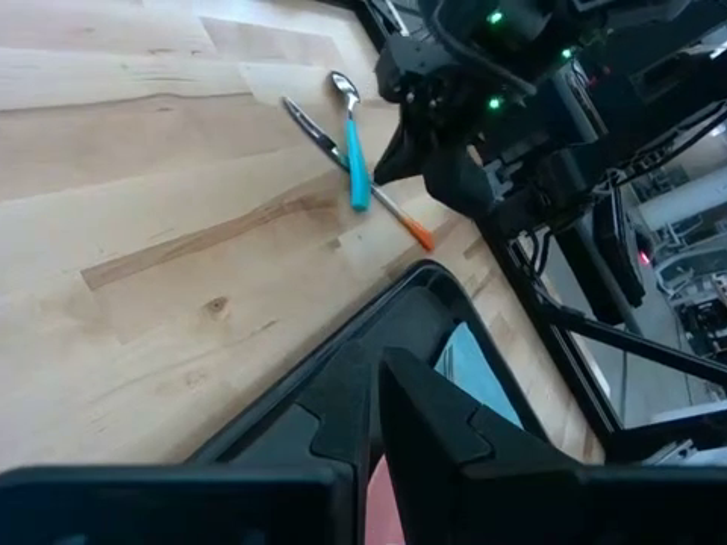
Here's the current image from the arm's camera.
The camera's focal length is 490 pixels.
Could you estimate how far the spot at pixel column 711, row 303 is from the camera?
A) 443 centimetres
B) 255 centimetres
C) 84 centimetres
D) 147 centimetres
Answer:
A) 443 centimetres
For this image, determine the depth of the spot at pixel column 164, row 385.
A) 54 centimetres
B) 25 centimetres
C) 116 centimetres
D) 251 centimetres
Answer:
B) 25 centimetres
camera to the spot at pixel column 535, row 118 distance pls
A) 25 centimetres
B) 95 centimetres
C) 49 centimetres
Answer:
B) 95 centimetres
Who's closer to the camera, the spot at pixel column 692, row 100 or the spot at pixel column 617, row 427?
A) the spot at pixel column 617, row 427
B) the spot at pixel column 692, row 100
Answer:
B) the spot at pixel column 692, row 100
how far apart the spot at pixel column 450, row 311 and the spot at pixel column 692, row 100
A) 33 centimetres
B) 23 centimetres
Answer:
A) 33 centimetres
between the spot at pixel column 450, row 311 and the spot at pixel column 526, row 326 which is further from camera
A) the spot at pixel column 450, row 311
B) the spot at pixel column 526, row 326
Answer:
B) the spot at pixel column 526, row 326
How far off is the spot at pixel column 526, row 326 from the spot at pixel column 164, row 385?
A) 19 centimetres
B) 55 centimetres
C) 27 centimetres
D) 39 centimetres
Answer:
B) 55 centimetres
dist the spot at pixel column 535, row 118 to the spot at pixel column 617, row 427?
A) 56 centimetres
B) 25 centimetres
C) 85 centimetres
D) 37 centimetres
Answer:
A) 56 centimetres
